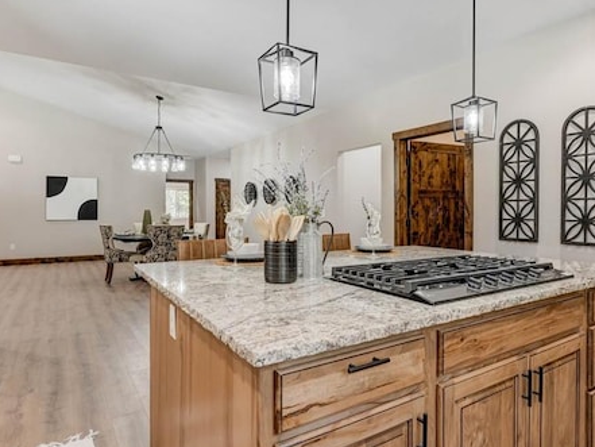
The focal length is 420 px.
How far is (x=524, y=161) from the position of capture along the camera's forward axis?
3376 mm

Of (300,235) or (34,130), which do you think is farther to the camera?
(34,130)

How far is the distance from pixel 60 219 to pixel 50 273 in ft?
6.35

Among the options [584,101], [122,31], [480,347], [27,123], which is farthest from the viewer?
[27,123]

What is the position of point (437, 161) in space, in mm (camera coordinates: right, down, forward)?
(1752, -773, 5046)

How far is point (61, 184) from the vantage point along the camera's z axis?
9267 mm

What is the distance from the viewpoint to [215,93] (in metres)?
6.11

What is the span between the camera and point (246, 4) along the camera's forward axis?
3014 mm

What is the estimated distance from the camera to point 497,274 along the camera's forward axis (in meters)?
1.62

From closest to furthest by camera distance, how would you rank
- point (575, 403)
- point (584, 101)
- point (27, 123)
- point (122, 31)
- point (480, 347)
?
point (480, 347) < point (575, 403) < point (584, 101) < point (122, 31) < point (27, 123)

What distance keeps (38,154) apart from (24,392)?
7612 mm

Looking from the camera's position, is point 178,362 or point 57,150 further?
point 57,150

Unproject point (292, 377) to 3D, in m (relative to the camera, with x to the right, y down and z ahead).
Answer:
(-0.01, 0.35, 0.98)

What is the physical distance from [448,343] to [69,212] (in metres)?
9.72

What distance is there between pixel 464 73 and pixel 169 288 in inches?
137

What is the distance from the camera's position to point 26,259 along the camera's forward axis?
894 cm

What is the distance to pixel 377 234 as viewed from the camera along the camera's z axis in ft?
9.19

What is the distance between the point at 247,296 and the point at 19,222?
9368mm

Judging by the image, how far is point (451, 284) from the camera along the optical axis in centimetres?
146

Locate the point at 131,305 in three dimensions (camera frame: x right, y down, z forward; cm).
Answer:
(-201, 100, 524)

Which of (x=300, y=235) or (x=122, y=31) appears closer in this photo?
(x=300, y=235)

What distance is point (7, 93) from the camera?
876 centimetres

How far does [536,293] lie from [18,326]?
4.79 meters
